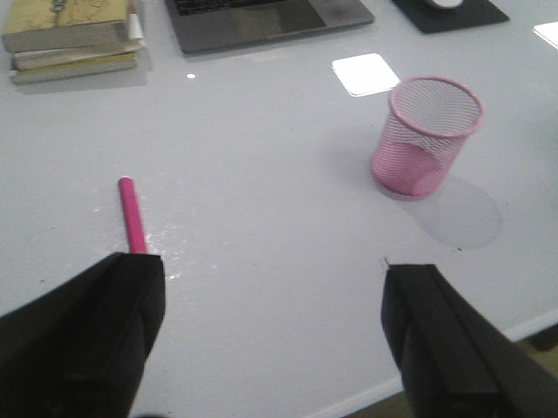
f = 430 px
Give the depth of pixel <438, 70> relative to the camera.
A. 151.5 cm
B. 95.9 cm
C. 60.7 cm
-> C
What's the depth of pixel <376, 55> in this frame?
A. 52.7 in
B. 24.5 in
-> B
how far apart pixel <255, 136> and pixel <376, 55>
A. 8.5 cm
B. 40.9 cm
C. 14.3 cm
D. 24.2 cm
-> D
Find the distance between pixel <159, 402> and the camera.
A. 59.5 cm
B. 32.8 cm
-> B
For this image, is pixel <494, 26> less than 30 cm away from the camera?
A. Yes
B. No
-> B
